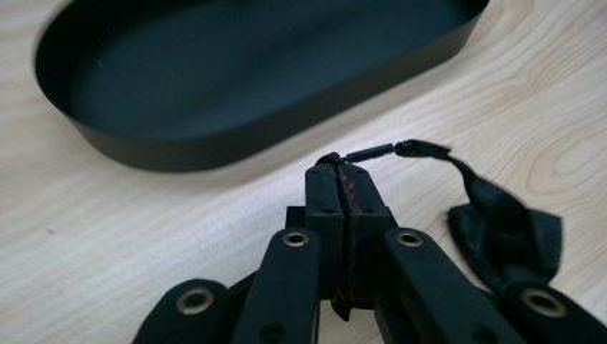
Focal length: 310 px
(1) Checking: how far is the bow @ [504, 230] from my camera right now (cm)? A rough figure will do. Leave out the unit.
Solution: 14
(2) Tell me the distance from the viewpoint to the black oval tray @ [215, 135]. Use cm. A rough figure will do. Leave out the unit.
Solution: 14
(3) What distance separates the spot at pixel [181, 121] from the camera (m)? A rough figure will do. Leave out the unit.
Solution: 0.18
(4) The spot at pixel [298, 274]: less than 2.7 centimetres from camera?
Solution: No
